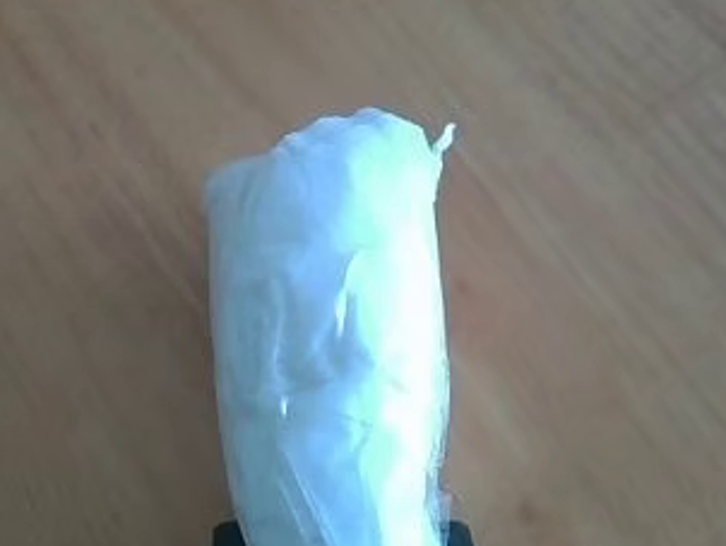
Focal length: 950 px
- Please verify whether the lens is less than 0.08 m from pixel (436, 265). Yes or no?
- no
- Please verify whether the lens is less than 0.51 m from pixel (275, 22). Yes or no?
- yes
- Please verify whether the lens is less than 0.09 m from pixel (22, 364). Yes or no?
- no
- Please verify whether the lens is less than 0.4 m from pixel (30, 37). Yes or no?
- yes
